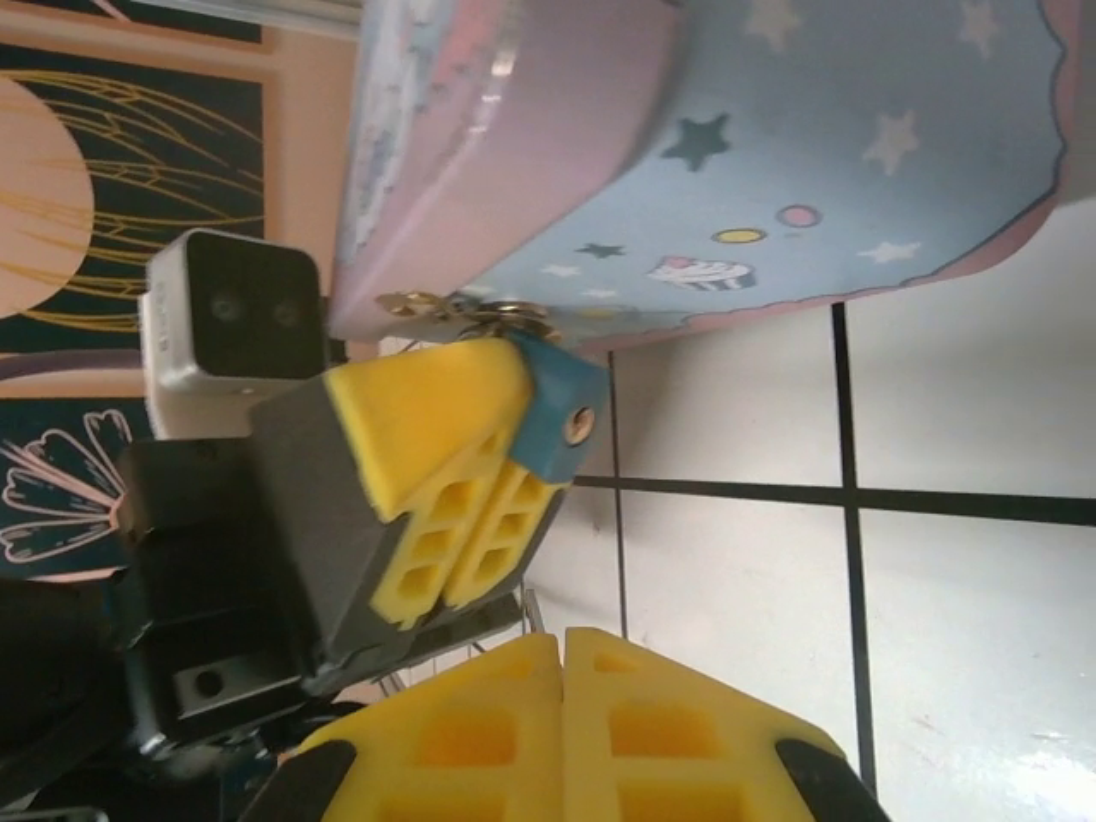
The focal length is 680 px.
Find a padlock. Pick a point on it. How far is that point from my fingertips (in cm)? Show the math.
Where the fingertips would meet: pixel (562, 667), depth: about 9.3 cm
Padlock: pixel (557, 420), depth: about 12.7 cm
Forward = object depth - fingertip depth = 12.7 - 9.3 = 3.4 cm
Right of the fingertips: about 0.0 cm
Down from the fingertips: about -3.4 cm
Total distance = sqrt(forward^2 + right^2 + down^2) = sqrt(3.4^2 + 0.0^2 + (-3.4)^2) = 4.8 cm
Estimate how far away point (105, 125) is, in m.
0.691
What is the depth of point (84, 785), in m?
0.216
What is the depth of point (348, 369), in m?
0.136
